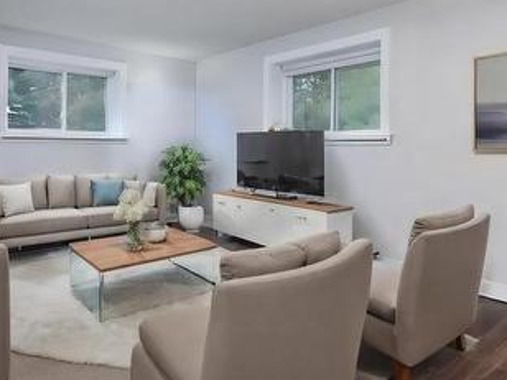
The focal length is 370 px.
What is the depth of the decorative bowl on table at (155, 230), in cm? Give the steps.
Edge pixels: (141, 232), (167, 232)
Real size ~ 21.0 cm
Size in pixels = 167 - 141 = 26 px
Distance = focal length * real size / size in pixels = 370 * 21.0 / 26 = 298.8 cm
